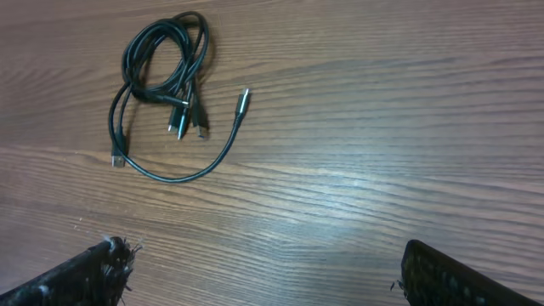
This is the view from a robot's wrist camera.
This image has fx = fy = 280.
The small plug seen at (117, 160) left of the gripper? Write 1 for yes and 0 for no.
1

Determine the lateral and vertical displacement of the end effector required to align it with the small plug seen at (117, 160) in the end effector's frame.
left 18.7 cm, down 7.7 cm

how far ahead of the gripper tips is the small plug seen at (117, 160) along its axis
22.6 cm

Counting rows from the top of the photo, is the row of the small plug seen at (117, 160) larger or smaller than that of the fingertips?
smaller

